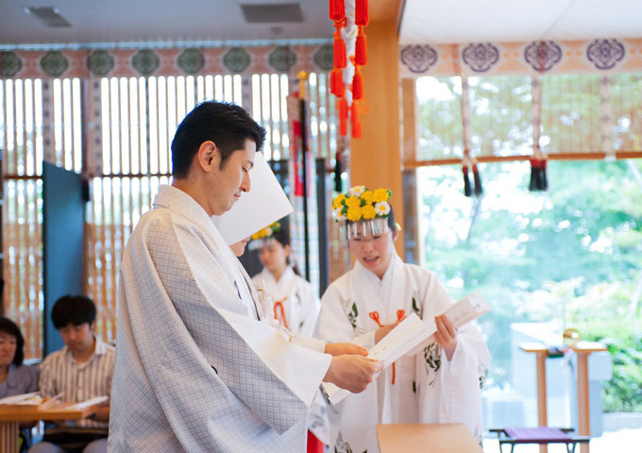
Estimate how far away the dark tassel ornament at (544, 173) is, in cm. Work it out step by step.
Edges: (542, 159), (544, 191)
Real size ≈ 27.2 cm
Size in the image = √((544 - 542)² + (191 - 159)²) = 32 px
Focal length ≈ 660 px
Depth = focal length · real size / size in the image = 660 · 27.2 / 32 = 561.0 cm
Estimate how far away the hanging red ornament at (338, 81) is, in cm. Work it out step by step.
Edges: (338, 69), (337, 97)
Real size ≈ 13.1 cm
Size in the image = √((338 - 337)² + (97 - 69)²) = 28 px
Depth = focal length · real size / size in the image = 660 · 13.1 / 28 = 308.8 cm
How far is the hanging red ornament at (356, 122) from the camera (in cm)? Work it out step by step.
Edges: (354, 101), (357, 138)
Real size ≈ 20.5 cm
Size in the image = √((357 - 354)² + (138 - 101)²) = 37 px
Depth = focal length · real size / size in the image = 660 · 20.5 / 37 = 365.7 cm
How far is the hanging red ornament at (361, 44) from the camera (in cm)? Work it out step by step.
Edges: (361, 26), (360, 65)
Real size ≈ 16.8 cm
Size in the image = √((361 - 360)² + (65 - 26)²) = 39 px
Depth = focal length · real size / size in the image = 660 · 16.8 / 39 = 284.3 cm
